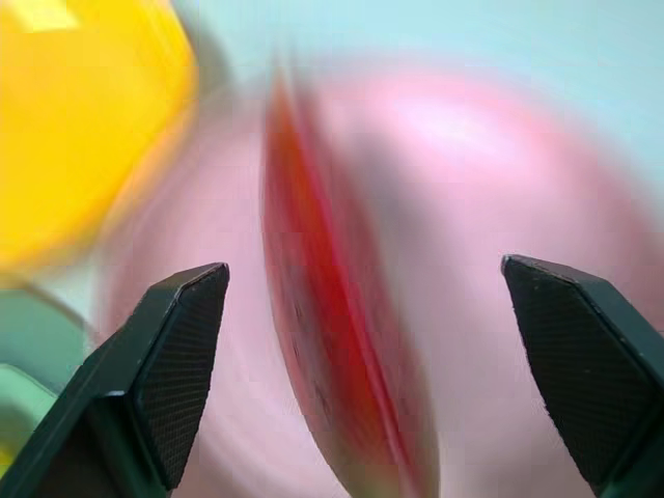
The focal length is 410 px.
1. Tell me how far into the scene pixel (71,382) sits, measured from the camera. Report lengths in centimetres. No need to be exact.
about 6 cm
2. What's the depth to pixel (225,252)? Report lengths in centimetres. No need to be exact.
about 17 cm
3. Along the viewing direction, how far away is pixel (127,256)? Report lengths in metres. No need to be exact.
about 0.17 m
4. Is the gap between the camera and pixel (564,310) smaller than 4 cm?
no
